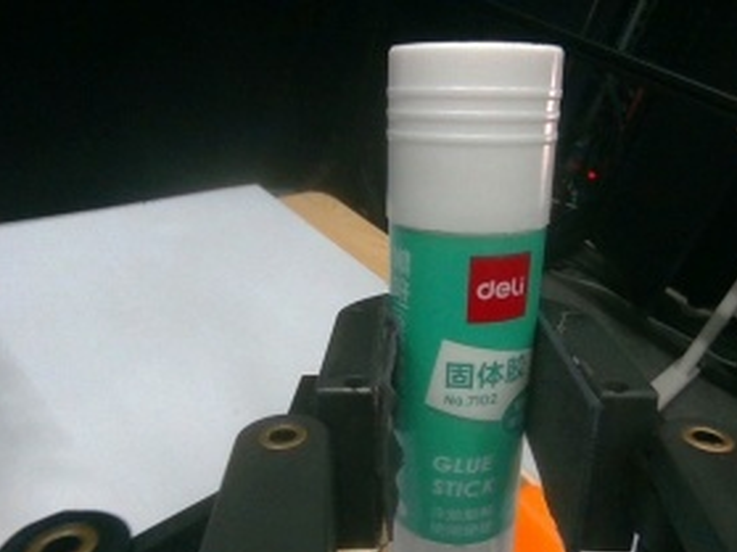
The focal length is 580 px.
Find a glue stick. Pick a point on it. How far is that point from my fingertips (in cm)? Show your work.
Where the fingertips would meet: pixel (449, 349), depth ≈ 11.2 cm
Glue stick: pixel (471, 88), depth ≈ 7.5 cm
Ahead = object depth − fingertip depth = 7.5 − 11.2 = -3.7 cm
Right of the fingertips ≈ 0.0 cm
Down from the fingertips ≈ -3.6 cm
Total distance = √(ahead² + right² + down²) = √((-3.7)² + 0.0² + (-3.6)²) = 5.2 cm
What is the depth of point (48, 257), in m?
0.425
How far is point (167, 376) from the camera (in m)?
0.364
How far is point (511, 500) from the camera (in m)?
0.099
